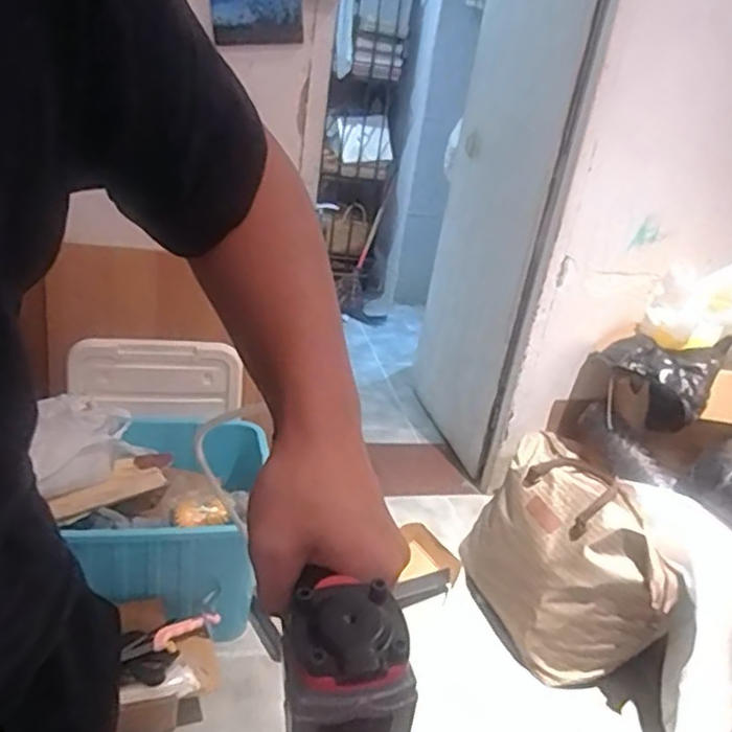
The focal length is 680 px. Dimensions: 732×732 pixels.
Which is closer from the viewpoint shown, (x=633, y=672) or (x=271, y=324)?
(x=271, y=324)

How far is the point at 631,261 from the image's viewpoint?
1.99 metres

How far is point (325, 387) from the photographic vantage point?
1.311ft

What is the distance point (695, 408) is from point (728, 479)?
22.5 centimetres

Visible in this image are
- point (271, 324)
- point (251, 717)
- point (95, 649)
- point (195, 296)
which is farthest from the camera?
point (195, 296)

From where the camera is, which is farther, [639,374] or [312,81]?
[639,374]

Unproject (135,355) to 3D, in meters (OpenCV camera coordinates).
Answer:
(-0.588, -0.028, 1.741)

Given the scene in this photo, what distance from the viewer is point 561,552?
5.420 ft

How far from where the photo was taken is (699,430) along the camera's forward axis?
1822mm

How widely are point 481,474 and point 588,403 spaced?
0.48 metres

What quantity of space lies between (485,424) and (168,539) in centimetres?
124.7

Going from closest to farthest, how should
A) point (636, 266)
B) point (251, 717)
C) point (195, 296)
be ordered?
point (251, 717), point (195, 296), point (636, 266)

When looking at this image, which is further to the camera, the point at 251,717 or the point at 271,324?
the point at 251,717

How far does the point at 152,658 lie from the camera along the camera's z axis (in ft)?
4.72

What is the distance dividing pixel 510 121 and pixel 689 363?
3.218ft

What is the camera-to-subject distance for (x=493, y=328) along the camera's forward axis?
7.731 feet

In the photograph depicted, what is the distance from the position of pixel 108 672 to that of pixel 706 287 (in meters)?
1.78

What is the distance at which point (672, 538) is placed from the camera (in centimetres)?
158.2

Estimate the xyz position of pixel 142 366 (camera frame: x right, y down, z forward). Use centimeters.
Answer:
(-57.4, 0.1, 175.3)

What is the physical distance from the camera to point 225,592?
157.0cm

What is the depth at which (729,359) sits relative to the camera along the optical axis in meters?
1.81

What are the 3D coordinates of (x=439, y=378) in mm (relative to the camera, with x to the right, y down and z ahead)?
(293, 48, 2712)

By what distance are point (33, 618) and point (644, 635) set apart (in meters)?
1.46
